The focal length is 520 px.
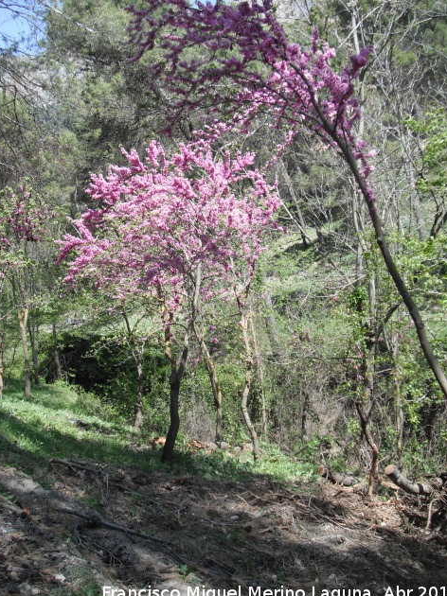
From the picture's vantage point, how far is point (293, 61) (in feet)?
12.4

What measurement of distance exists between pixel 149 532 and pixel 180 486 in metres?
1.52

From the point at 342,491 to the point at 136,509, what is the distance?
299 centimetres

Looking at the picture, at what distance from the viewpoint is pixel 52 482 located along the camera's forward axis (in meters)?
4.63

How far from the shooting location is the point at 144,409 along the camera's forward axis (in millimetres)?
12201

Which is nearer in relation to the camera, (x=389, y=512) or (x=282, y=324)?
(x=389, y=512)

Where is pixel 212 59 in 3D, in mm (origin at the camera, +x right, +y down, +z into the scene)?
(-77, -1706, 3726)

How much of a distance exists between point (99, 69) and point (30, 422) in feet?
16.3

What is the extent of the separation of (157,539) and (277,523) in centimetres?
154

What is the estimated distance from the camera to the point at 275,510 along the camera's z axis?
540 cm

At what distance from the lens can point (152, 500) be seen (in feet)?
16.2

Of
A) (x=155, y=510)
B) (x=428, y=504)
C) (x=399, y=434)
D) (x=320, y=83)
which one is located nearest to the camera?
(x=320, y=83)

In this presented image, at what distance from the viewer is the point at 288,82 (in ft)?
13.0

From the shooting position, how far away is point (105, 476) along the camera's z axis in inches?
201

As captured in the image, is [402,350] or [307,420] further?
[307,420]

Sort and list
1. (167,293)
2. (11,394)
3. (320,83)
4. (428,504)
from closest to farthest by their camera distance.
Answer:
(320,83) < (428,504) < (167,293) < (11,394)

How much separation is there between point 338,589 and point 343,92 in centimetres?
372

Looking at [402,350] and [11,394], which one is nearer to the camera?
[402,350]

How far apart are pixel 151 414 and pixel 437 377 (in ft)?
28.1

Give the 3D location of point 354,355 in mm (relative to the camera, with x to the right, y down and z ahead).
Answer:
(1807, 789, 7225)

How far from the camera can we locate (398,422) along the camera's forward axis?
7399 mm

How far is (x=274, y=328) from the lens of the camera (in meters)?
10.9

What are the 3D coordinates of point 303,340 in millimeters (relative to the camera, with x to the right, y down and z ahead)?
(1337, 703, 8758)
